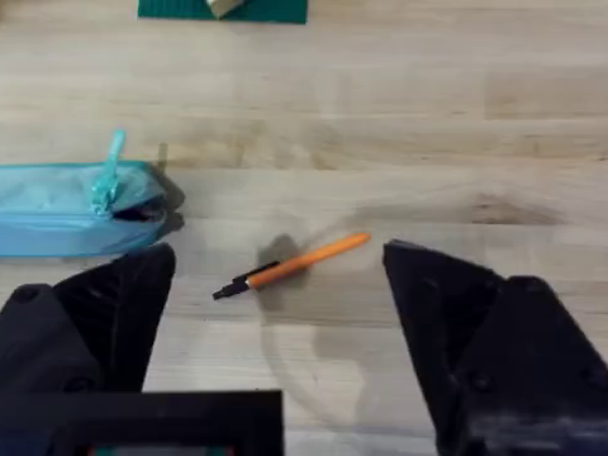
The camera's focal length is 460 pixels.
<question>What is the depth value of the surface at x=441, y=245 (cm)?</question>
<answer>about 40.4 centimeters</answer>
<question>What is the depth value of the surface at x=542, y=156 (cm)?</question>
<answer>about 40.6 centimeters</answer>
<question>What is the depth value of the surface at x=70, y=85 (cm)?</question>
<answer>about 42.9 centimeters</answer>
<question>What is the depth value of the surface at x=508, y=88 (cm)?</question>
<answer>about 41.1 centimeters</answer>
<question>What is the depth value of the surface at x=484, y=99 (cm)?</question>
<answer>about 41.1 centimeters</answer>
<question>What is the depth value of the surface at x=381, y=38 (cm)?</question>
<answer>about 41.9 centimeters</answer>
